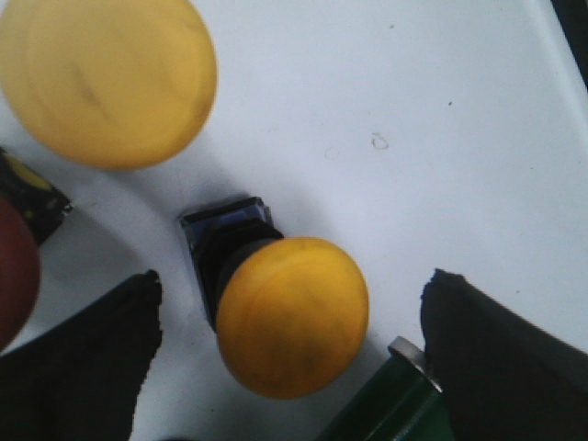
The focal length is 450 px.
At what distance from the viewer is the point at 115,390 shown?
0.267 ft

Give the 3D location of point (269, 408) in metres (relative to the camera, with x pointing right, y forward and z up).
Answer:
(-0.010, 0.184, -0.083)

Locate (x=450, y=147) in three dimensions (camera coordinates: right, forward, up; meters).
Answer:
(0.073, 0.212, 0.025)

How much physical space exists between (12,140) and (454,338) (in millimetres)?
138

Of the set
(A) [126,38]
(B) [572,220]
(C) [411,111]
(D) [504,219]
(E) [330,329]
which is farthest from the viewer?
(B) [572,220]

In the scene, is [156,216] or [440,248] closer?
[156,216]

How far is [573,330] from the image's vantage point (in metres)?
0.264

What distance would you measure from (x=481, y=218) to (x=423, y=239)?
0.120 ft

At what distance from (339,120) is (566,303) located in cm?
17.8

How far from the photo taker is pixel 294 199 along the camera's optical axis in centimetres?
18.4

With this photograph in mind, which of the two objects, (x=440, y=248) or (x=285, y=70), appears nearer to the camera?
(x=285, y=70)

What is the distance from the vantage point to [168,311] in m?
0.106

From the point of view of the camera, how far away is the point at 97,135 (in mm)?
83

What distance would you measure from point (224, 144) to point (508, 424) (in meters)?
0.128

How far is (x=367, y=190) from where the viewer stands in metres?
0.197

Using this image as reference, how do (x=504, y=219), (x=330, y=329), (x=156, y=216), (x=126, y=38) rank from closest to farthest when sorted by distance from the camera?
1. (x=126, y=38)
2. (x=330, y=329)
3. (x=156, y=216)
4. (x=504, y=219)

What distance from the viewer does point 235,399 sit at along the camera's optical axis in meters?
0.178

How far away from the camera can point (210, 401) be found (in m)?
0.175

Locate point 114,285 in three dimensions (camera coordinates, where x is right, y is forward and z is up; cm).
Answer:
(-6.3, 16.0, -2.9)

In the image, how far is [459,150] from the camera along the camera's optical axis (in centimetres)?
21.5

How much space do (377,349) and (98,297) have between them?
121 mm

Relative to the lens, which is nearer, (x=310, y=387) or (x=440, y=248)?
(x=310, y=387)
